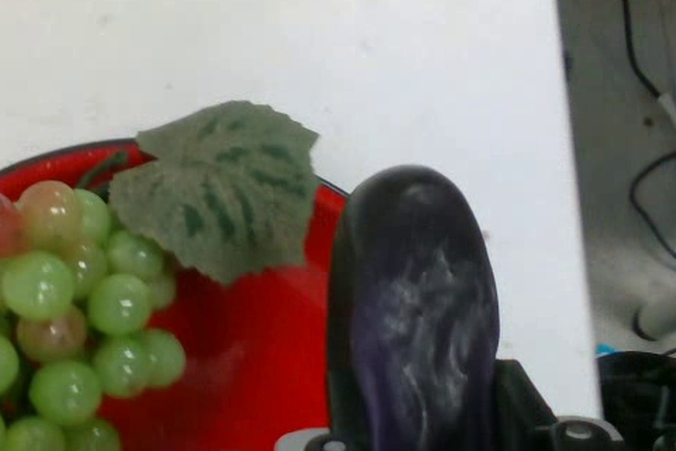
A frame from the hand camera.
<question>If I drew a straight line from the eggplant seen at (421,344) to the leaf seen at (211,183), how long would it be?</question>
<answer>The distance is about 13.4 centimeters.</answer>
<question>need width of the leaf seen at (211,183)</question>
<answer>Looks like 6.9 centimeters.</answer>
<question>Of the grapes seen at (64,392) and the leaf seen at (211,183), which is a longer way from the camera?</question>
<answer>The leaf is farther.</answer>
